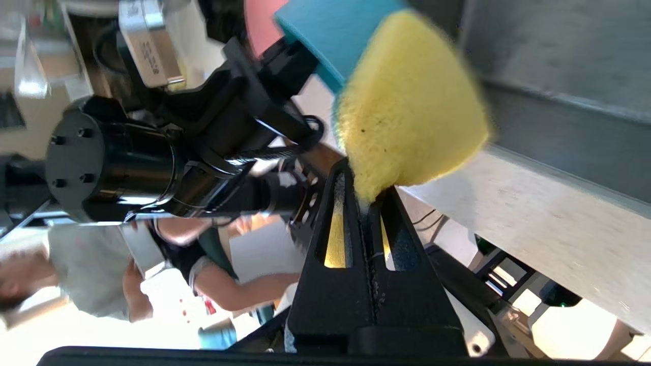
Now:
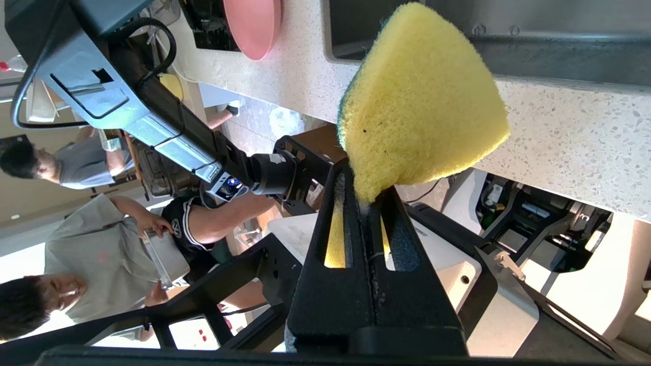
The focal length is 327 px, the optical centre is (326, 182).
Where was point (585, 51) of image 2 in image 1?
[647, 138]
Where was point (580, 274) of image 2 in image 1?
[571, 311]
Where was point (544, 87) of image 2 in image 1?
[613, 201]
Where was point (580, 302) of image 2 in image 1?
[566, 336]
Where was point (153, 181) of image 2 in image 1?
hidden
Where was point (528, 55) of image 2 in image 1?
[583, 134]
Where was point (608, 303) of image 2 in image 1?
[594, 342]
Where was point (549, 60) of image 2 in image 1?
[611, 151]
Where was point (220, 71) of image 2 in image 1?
hidden
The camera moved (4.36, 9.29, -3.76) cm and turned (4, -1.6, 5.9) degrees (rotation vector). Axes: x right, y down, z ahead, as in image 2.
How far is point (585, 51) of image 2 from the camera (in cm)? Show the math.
Match in image 1: (647, 138)
Lens distortion: small
With the camera's turn undone = (647, 138) rotated by (-4, 1.6, -5.9) degrees = (657, 126)
Disparity in y = 126 − 51 = 75 px
Pixels from centre = 126 − 182 = -56 px
Depth = (focal length × move down − pixels from centre × move ahead) ÷ disparity = (327 × 9.29 − (-56) × (-3.76)) ÷ 75 = (3037.83 − 210.56) ÷ 75 = 2827.27 ÷ 75 = 37.7 cm
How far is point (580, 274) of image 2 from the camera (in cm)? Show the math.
Match in image 1: (571, 311)
Lens distortion: small
With the camera's turn undone = (571, 311) rotated by (-4, 1.6, -5.9) degrees = (607, 313)
Disparity in y = 313 − 274 = 39 px
Pixels from centre = 313 − 182 = 131 px
Depth = (focal length × move down − pixels from centre × move ahead) ÷ disparity = (327 × 9.29 − 131 × (-3.76)) ÷ 39 = (3037.83 − (-492.56)) ÷ 39 = 3530.39 ÷ 39 = 90.5 cm
